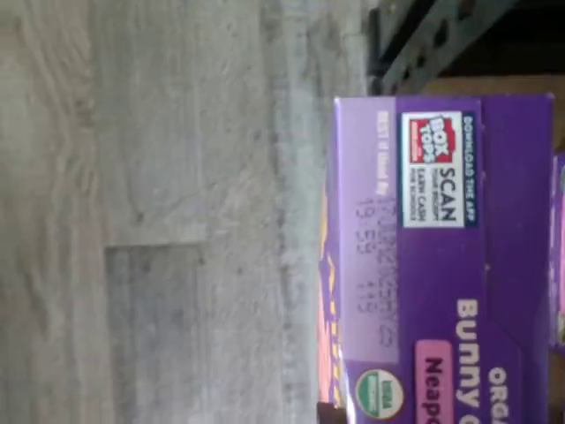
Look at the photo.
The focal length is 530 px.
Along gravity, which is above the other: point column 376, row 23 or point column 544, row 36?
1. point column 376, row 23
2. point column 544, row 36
2
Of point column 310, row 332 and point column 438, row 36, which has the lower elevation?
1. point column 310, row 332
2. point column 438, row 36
1
